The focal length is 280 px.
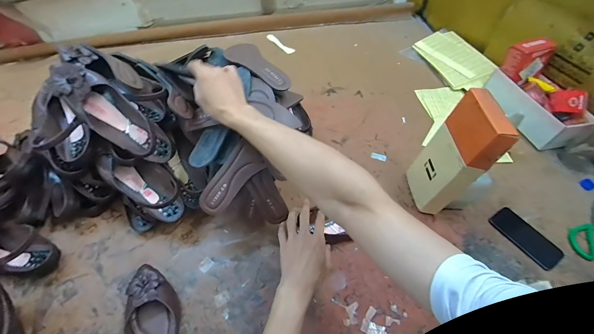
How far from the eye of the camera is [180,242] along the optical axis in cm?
61.0

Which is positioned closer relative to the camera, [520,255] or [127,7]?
[520,255]

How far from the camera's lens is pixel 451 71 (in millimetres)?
1064

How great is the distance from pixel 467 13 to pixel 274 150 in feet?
3.976

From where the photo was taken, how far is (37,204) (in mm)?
594

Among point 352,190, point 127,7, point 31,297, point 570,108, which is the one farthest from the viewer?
point 127,7

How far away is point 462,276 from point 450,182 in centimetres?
35.8

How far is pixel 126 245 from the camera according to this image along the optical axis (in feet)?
1.961

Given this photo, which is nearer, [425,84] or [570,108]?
[570,108]

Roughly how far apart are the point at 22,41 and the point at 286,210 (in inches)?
49.43

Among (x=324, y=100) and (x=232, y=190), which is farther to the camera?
(x=324, y=100)

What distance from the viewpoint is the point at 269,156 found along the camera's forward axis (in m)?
0.445

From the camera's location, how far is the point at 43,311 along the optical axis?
20.30 inches

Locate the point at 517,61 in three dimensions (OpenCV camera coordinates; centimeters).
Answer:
(68.7, -33.0, 85.9)

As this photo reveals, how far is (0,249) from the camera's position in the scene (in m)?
0.571

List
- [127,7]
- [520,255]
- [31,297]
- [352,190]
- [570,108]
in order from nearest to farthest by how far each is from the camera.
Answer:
[352,190]
[31,297]
[520,255]
[570,108]
[127,7]

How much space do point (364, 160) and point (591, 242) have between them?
57.7 cm

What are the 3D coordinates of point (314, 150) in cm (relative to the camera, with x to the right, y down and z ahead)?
(2.5, -2.3, 39.1)

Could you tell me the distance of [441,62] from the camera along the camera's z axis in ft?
3.591

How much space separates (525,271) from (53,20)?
64.43 inches

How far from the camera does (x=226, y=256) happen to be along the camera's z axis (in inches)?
23.36

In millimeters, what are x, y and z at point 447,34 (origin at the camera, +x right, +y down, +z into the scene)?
(650, -574, 1190)

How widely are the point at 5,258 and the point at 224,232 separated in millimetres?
407
